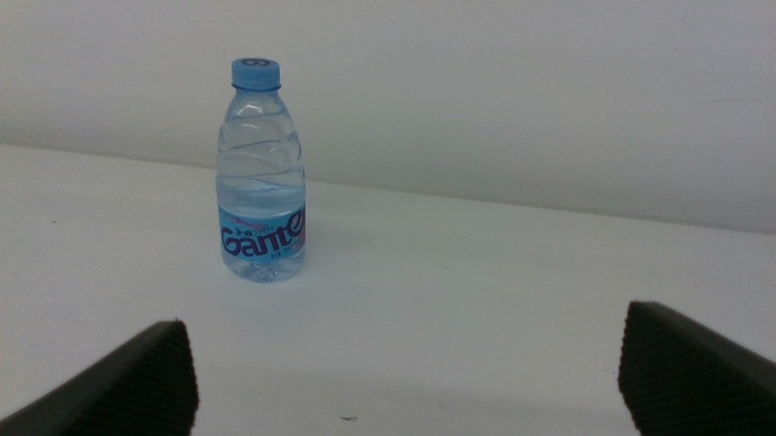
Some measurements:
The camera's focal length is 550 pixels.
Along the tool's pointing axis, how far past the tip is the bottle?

270 mm or so.

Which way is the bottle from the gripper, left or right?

My answer: left.

